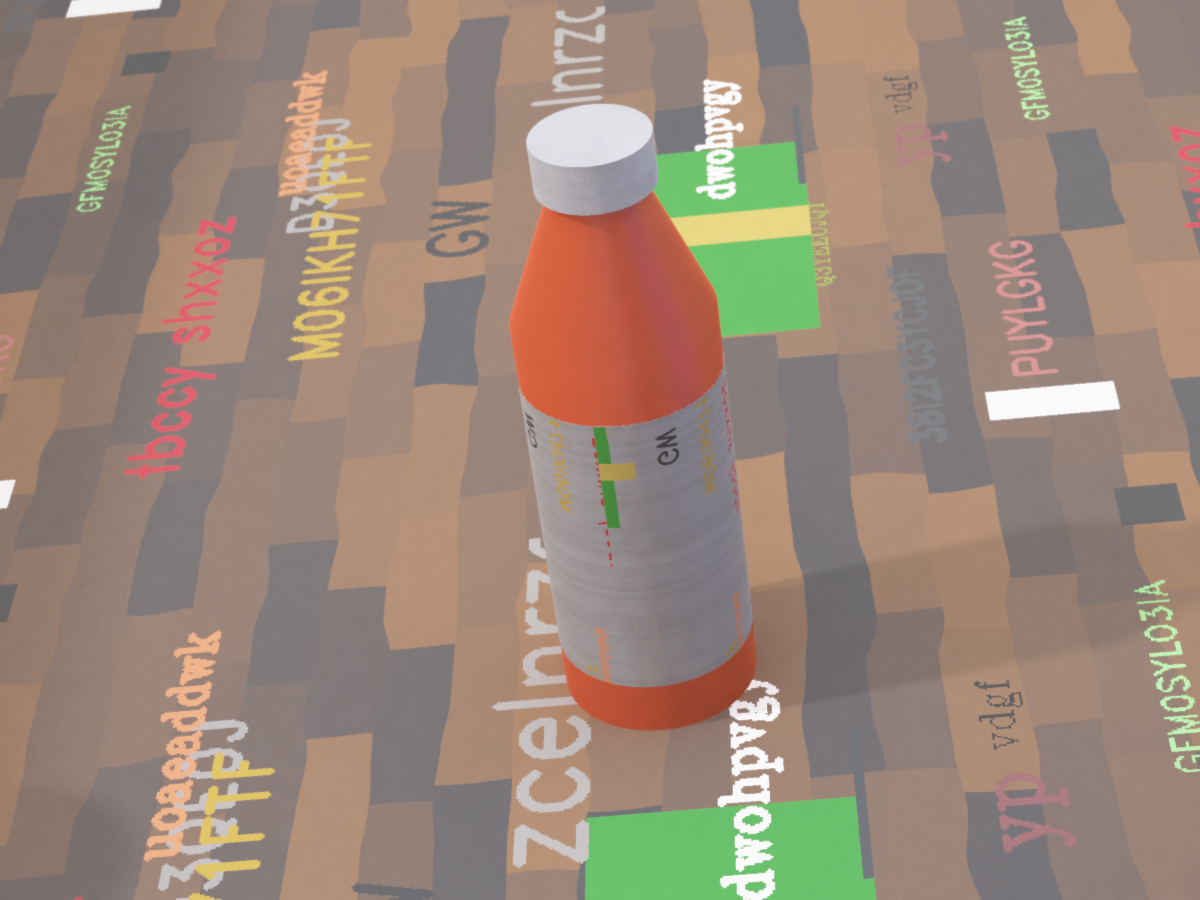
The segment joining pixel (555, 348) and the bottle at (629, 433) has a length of 28 millimetres.
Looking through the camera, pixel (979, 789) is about 707 millimetres away.
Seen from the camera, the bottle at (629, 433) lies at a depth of 684 millimetres.
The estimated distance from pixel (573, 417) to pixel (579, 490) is 22 millimetres.
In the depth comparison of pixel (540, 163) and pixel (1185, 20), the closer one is pixel (540, 163).
